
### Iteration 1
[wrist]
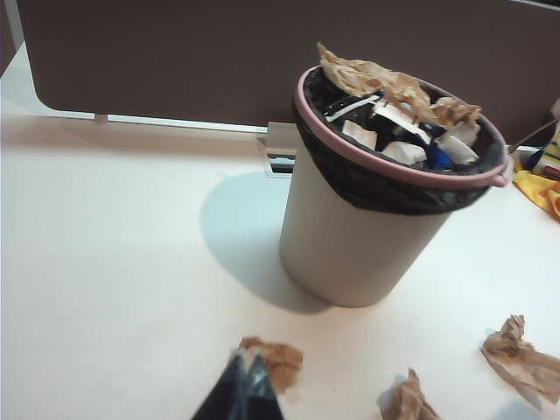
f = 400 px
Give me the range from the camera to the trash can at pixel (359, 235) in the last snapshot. About 0.459 m.
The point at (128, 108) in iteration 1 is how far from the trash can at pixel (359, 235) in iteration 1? About 0.528 m.

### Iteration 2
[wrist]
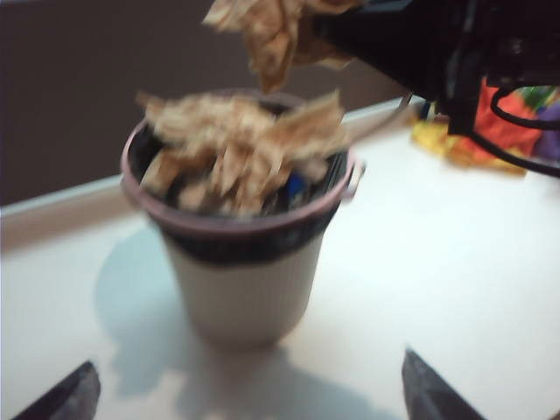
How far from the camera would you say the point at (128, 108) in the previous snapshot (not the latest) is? About 0.749 m.
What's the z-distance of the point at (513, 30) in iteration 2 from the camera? About 0.189 m.
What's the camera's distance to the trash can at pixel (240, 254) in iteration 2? About 0.365 m.
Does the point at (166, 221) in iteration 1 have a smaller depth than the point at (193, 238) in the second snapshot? No.
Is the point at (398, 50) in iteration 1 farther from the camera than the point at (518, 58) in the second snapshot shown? Yes.
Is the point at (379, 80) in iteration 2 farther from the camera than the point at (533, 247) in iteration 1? Yes.
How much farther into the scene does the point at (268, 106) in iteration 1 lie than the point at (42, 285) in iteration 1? About 0.314 m.
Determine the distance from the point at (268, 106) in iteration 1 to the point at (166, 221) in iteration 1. About 0.335 m.
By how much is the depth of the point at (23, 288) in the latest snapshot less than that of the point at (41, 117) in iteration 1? 0.125 m.
